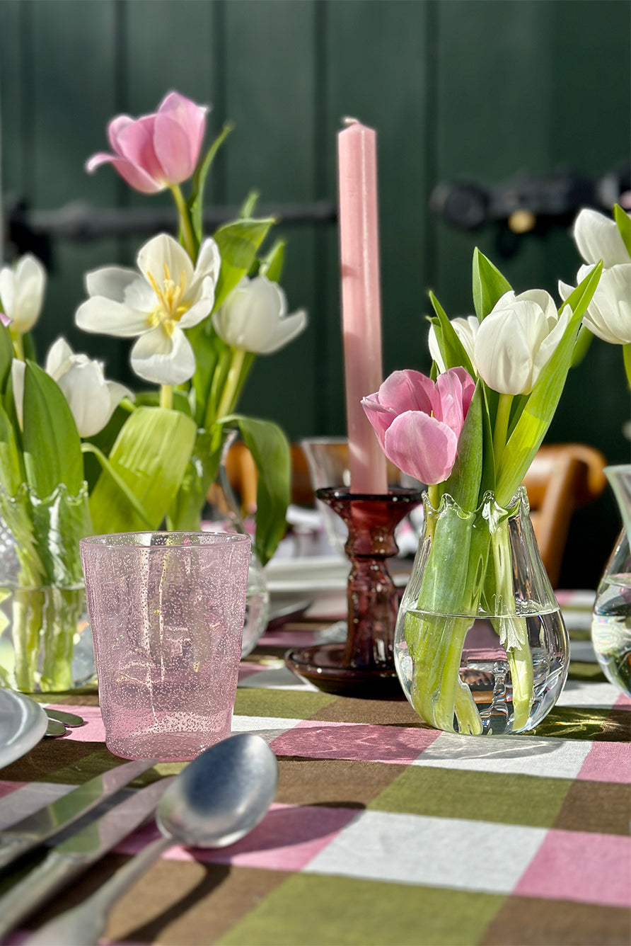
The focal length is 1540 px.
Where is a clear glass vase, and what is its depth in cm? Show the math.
Pixel: (480, 622)
Edge pixels: (486, 495), (487, 735)
Span in pixels = √((487 - 486)² + (735 - 495)²) = 240 px
Real span ≈ 10.6 cm
Distance = focal length × real span / span in pixels = 1540 × 10.6 / 240 = 68.0 cm
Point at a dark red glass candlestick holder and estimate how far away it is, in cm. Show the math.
Pixel: (363, 600)
Edge pixels: (349, 694), (378, 496)
Span in pixels = √((378 - 349)² + (694 - 496)²) = 200 px
Real span ≈ 10.3 cm
Distance = focal length × real span / span in pixels = 1540 × 10.3 / 200 = 79.3 cm
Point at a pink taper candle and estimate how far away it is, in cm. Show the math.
Pixel: (360, 300)
Edge pixels: (354, 121), (366, 490)
Span in pixels = √((366 - 354)² + (490 - 121)²) = 369 px
Real span ≈ 19.3 cm
Distance = focal length × real span / span in pixels = 1540 × 19.3 / 369 = 80.5 cm
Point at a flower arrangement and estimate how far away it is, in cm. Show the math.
Pixel: (476, 477)
Edge pixels: (446, 726), (499, 272)
Span in pixels = √((499 - 446)² + (726 - 272)²) = 457 px
Real span ≈ 20.2 cm
Distance = focal length × real span / span in pixels = 1540 × 20.2 / 457 = 68.1 cm
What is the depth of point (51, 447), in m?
0.783
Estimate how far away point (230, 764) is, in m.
0.593
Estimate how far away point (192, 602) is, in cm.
64.8
